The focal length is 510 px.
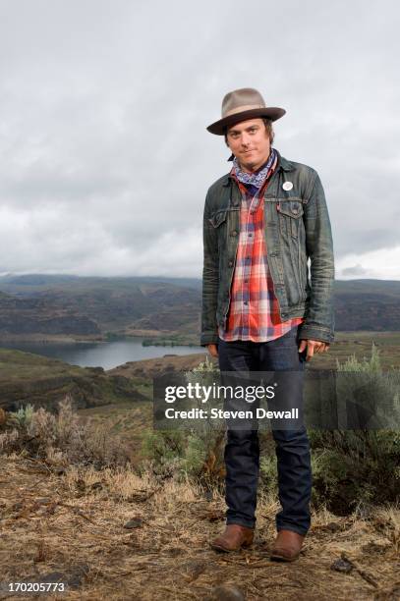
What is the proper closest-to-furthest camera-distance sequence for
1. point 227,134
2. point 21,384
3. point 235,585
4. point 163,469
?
1. point 235,585
2. point 227,134
3. point 163,469
4. point 21,384

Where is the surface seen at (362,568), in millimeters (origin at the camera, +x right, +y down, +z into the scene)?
(888, 1467, 2779)

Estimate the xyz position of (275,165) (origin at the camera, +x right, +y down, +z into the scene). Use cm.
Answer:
(46, -82, 307)

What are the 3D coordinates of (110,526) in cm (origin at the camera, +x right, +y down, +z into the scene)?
(-65, 164, 367)

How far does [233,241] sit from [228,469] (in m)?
1.41

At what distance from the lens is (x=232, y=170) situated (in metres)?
3.18

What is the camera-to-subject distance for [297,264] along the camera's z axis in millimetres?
2979

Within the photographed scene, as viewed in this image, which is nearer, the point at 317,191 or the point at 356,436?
the point at 317,191

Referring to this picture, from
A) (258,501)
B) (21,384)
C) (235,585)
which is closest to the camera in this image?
(235,585)

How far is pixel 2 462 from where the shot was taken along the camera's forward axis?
555cm

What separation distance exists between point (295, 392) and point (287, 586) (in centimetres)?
100

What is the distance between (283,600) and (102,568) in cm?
105

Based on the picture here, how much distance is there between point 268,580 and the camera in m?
2.62

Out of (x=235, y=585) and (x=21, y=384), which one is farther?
(x=21, y=384)

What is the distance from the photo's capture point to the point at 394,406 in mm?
4660

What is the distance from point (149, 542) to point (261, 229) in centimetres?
216

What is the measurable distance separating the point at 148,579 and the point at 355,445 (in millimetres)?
2727

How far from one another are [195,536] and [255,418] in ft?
3.34

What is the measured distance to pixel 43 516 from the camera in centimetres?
385

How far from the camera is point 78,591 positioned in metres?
2.58

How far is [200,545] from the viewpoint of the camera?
325 cm

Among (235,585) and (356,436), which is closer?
(235,585)

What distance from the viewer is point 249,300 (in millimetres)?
3010
